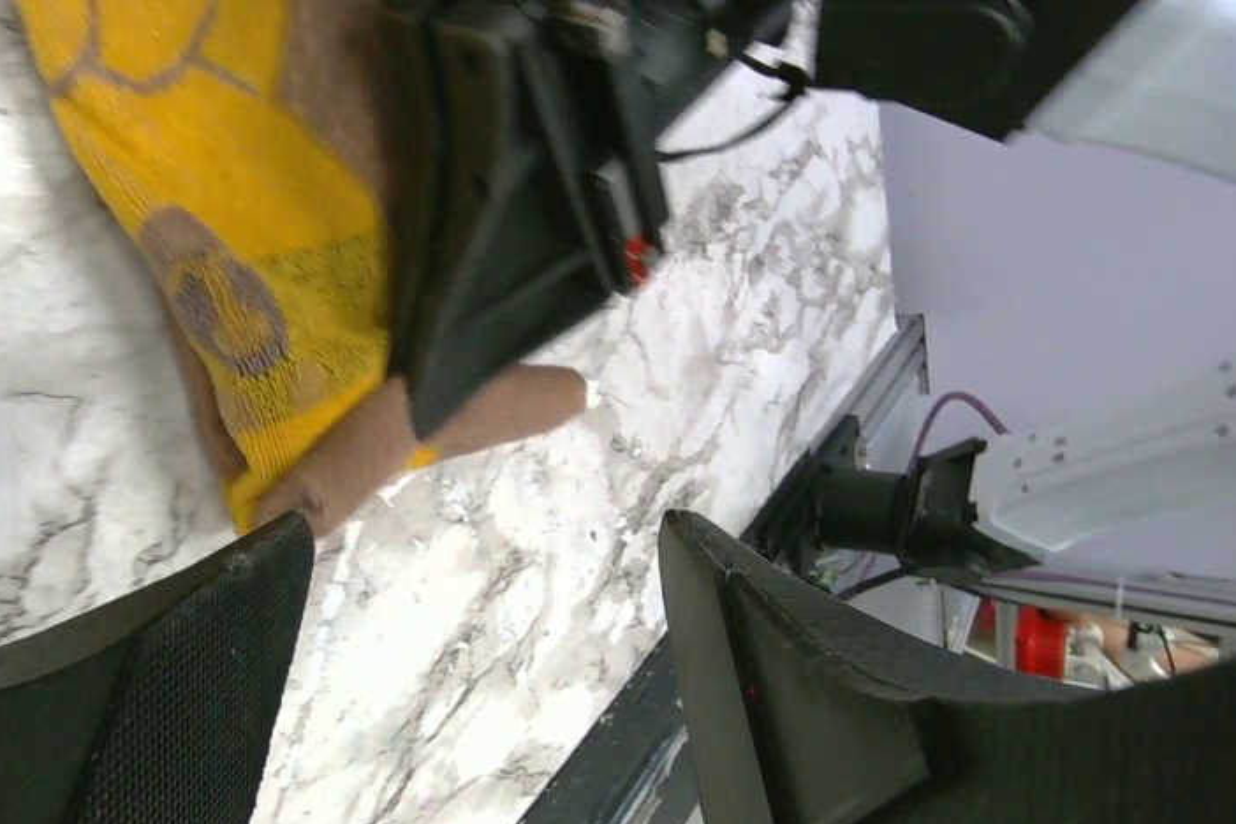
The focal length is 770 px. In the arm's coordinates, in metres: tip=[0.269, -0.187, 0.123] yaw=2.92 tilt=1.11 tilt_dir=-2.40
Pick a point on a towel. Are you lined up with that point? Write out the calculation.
Towel: at (226, 231)
Spot straight below the gripper: (216, 486)
Offset right in the image ≈ 0.000 m
Offset up in the image ≈ 0.071 m
Image right, in the arm's axes = (cos(yaw), sin(yaw)) = (cos(2.92), sin(2.92)) = (-0.976, 0.220)
Image up, in the arm's axes = (-sin(yaw), cos(yaw)) = (-0.220, -0.976)
Move = offset right × image right + offset up × image up = 0.000 × (-0.976, 0.220) + 0.071 × (-0.220, -0.976) = (-0.016, -0.069) m
Target = tip + move = (0.269, -0.187) + (-0.016, -0.069) = (0.253, -0.256) m
Length of the move = √((-0.016)² + (-0.069)²) = 0.071 m
Lined up (within 0.02 m)? 0.071 ≥ 0.02, so no
